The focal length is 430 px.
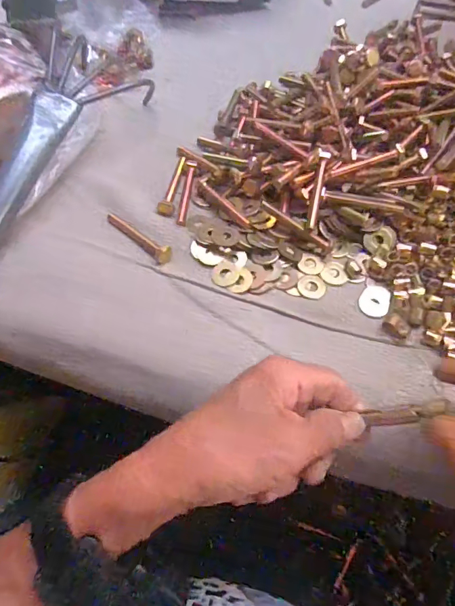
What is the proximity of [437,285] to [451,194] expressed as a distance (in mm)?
77

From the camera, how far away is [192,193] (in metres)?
0.363

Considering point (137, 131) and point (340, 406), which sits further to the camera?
point (137, 131)

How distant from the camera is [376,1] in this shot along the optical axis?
0.533 metres

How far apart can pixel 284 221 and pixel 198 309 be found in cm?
9.4

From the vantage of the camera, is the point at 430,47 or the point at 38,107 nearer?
the point at 38,107

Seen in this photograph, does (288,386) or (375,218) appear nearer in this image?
(288,386)

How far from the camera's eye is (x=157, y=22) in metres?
0.480

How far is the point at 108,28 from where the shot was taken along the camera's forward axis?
17.50 inches

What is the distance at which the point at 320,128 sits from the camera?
0.349 m

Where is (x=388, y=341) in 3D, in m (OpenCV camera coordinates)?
(0.112, 0.027, 0.299)

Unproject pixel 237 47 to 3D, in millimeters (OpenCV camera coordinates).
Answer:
(11, -294, 493)

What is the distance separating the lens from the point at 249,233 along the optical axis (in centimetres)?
33.0

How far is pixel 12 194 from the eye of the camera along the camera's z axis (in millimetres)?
320

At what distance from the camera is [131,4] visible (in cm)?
46.7

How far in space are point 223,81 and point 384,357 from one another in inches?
13.85

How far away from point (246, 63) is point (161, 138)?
0.151 meters

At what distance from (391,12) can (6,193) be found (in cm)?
50.0

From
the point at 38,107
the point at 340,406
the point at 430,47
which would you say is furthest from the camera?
the point at 430,47

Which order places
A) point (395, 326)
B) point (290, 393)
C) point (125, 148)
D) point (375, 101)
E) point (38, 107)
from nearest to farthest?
point (290, 393) → point (395, 326) → point (38, 107) → point (375, 101) → point (125, 148)

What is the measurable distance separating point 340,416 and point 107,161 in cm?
30.4

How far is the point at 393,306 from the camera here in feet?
1.014

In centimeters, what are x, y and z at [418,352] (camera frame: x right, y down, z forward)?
(13.0, 3.3, 29.2)
